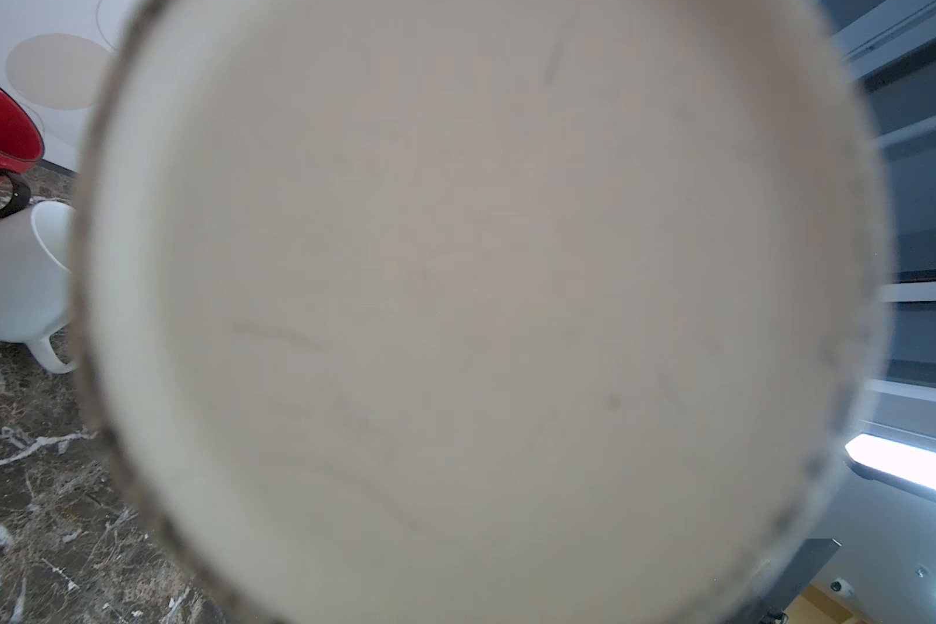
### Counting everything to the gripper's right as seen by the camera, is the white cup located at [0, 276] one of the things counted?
no

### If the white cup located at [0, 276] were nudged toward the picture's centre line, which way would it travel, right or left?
right

